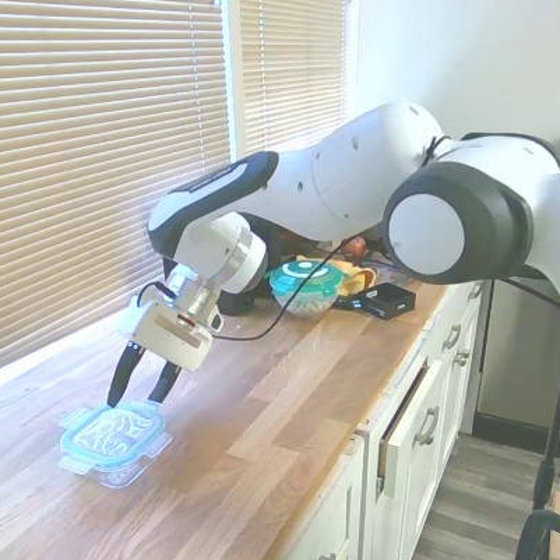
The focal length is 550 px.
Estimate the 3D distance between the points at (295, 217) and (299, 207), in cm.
1.6
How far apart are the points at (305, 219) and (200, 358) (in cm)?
38.9
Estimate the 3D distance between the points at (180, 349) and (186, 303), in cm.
8.7
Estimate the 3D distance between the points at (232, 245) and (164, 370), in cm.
26.2
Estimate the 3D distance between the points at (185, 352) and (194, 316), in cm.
7.3
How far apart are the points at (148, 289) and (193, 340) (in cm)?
14.3
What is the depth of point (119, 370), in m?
0.827
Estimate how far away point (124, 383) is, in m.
0.819
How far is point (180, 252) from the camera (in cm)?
74.9
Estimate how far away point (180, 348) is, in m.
0.887
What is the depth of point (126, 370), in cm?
82.0
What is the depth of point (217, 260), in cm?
76.1
